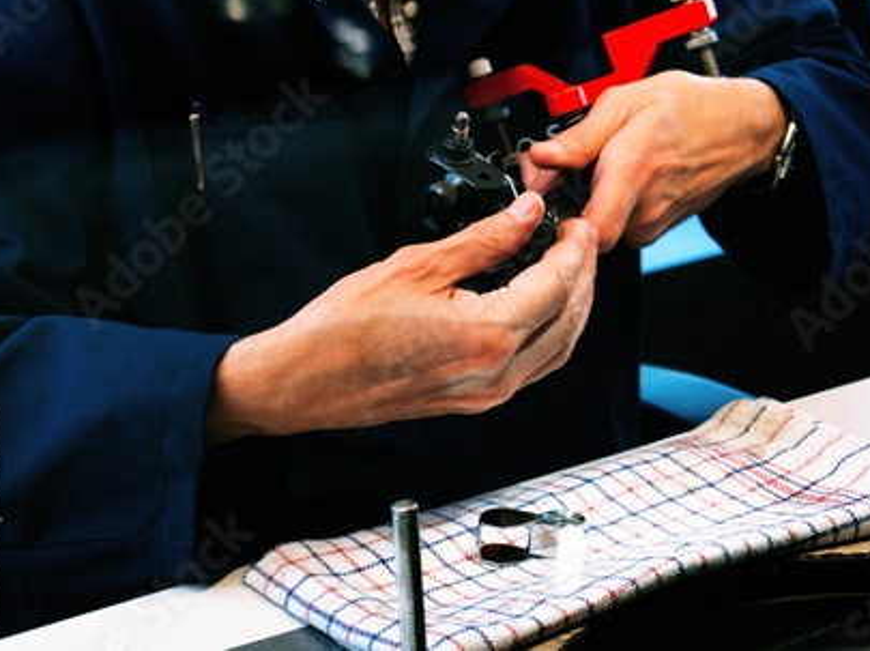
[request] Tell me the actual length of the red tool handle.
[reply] approximately 4.3 inches
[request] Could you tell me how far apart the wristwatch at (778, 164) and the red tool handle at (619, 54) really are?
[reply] approximately 3.7 inches
